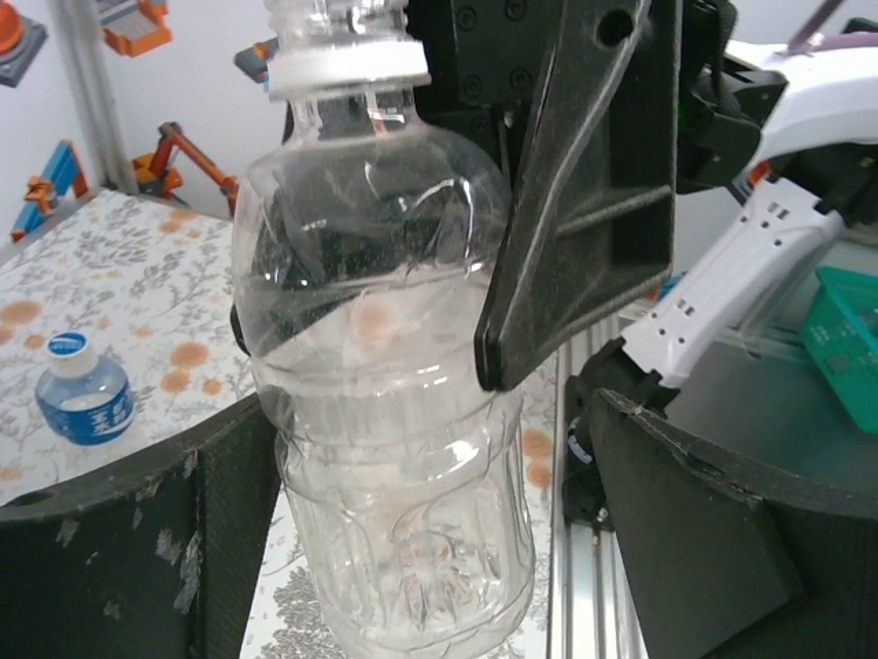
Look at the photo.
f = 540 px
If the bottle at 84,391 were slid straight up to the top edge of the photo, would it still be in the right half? no
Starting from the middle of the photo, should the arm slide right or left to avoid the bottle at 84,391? right
